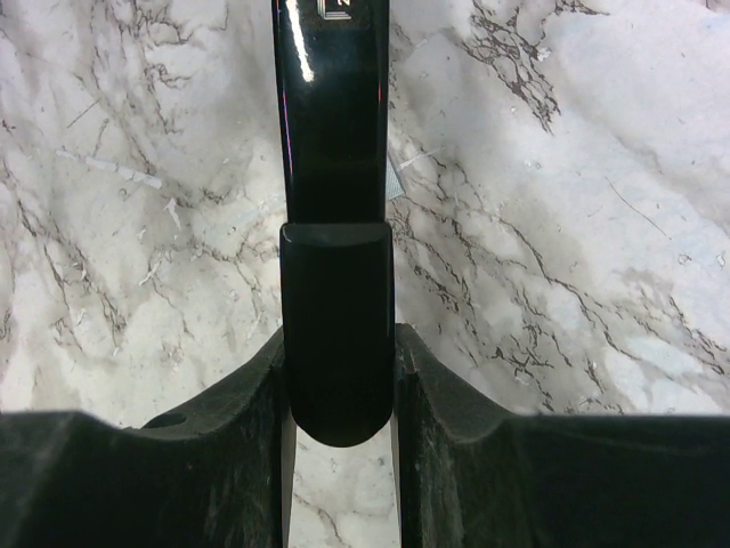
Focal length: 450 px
Q: I want to know how far the spot at pixel (557, 207) is from the camera. I need it in inches. Tell me briefly.
A: That's 8.1 inches.
Q: Tell me whether the spot at pixel (256, 106) is closer to the camera than the spot at pixel (500, 427). Reply YES or NO.
A: NO
Q: Estimate the distance between the camera and the spot at pixel (293, 370). I need it in inches. Tell me briefly.
A: 4.5 inches or so.
Q: From this vantage point, how far off is the spot at pixel (246, 122)? I need it in inches. Tell me briefly.
A: Estimated at 10.0 inches.
Q: Please compute the straight-line distance between the spot at pixel (256, 106) and the spot at pixel (293, 370). I need it in inches. Tell me briefly.
A: About 7.4 inches apart.
Q: Which one is more in the foreground, the spot at pixel (429, 469) or the spot at pixel (18, 152)? Tell me briefly.
A: The spot at pixel (429, 469) is the nearer one.
Q: Estimate how far the spot at pixel (18, 152) lies from the spot at pixel (246, 122) in the physical scene. I need it in inches. Tell me briefly.
A: Roughly 7.0 inches in a straight line.
